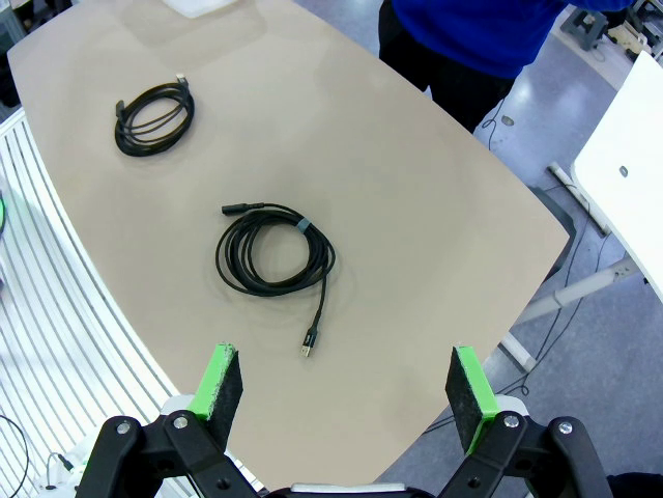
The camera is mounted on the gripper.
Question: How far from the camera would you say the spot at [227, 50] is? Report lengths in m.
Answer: 0.610 metres.

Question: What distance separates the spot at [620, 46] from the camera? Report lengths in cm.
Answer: Close to 272.6 centimetres.

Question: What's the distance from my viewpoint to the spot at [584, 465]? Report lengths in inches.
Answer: It's about 2.6 inches away.

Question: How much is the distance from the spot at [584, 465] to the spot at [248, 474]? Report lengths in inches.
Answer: It comes to 16.4 inches.

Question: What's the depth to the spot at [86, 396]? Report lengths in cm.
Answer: Its depth is about 50.5 centimetres.

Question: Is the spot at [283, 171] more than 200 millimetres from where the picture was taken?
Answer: yes

